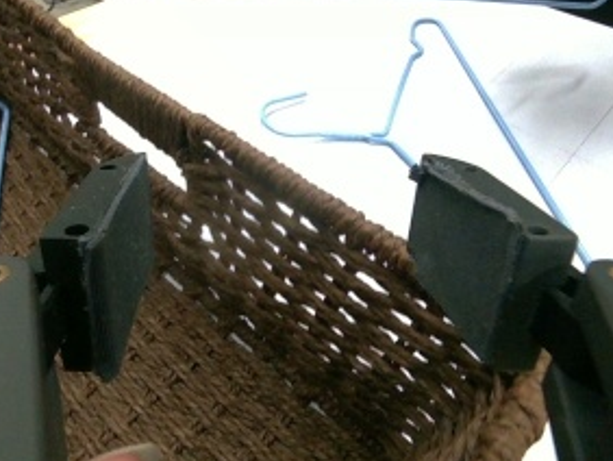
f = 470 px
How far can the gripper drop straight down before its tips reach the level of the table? 15 centimeters
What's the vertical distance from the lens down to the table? 23 centimeters
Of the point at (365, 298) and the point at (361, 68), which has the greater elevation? the point at (365, 298)
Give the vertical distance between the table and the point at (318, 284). 8 centimeters
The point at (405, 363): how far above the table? 8 centimeters
